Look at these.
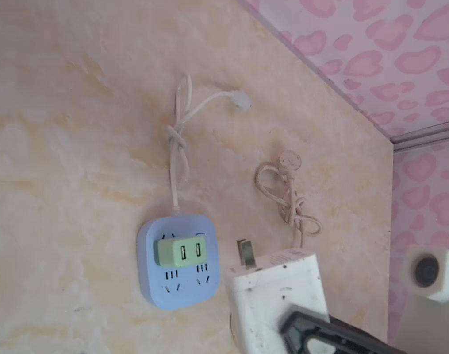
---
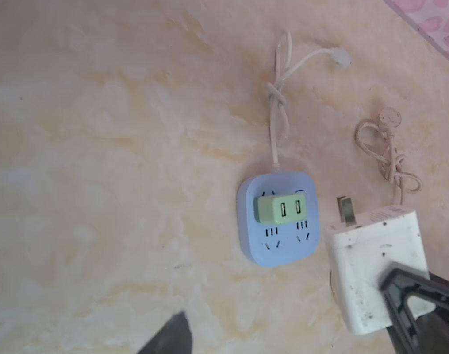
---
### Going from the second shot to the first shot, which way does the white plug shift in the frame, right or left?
left

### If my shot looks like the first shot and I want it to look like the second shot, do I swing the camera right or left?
left

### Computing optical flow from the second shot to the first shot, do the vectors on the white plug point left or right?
left

